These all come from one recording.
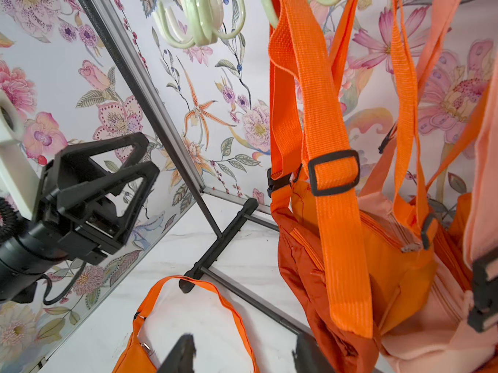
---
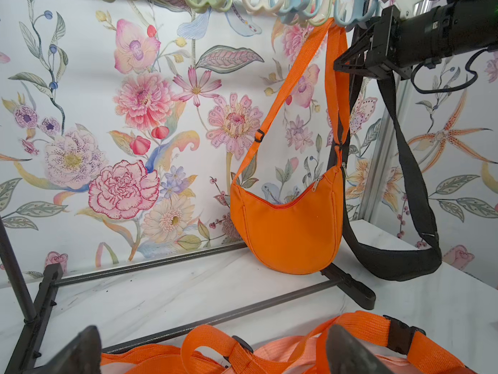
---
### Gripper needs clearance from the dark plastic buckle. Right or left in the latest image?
left

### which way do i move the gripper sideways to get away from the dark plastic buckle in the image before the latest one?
left

